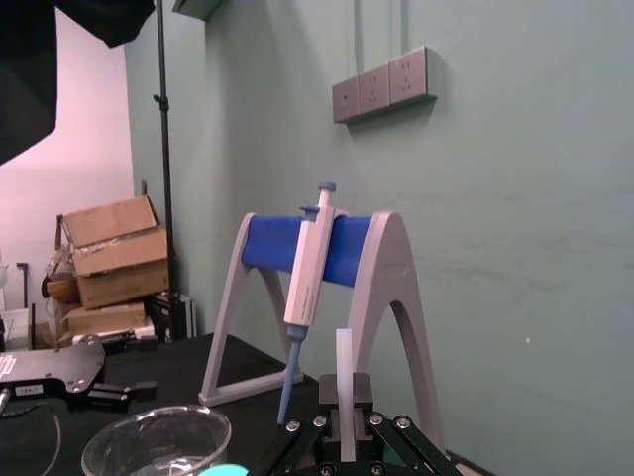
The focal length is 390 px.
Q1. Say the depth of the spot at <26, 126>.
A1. approx. 1.107 m

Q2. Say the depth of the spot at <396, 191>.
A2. approx. 0.835 m

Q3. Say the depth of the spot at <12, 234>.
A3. approx. 2.233 m

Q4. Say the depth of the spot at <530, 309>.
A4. approx. 0.631 m

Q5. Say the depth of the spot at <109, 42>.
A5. approx. 1.153 m

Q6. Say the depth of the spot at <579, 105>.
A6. approx. 0.560 m

